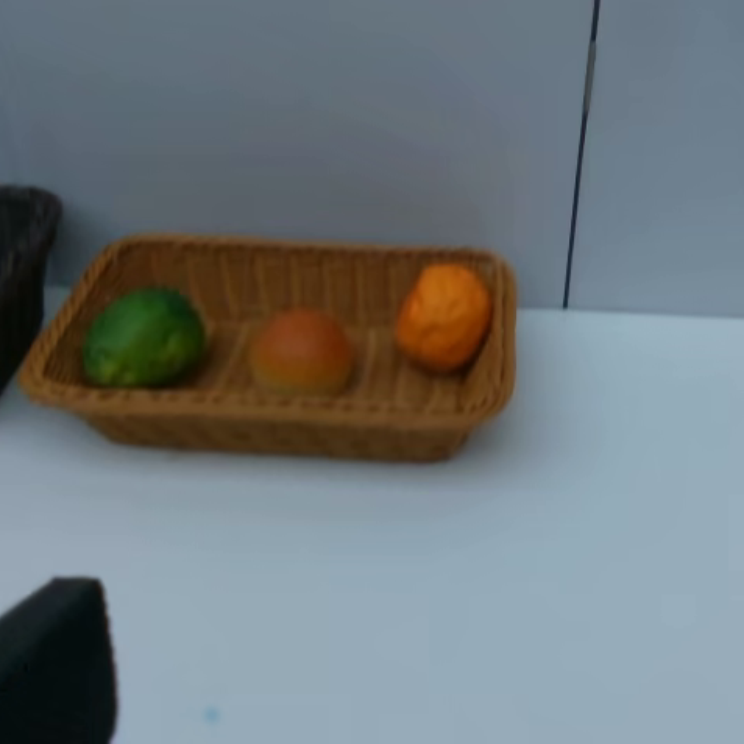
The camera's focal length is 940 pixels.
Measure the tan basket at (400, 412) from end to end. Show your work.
Actual size ~ 30.2 cm
Endpoints: (42, 333), (514, 359)
Size in pixels = sqrt((514 - 42)**2 + (359 - 333)**2) = 473 px
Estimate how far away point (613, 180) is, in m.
0.680
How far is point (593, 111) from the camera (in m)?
0.648
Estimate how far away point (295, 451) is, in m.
0.599
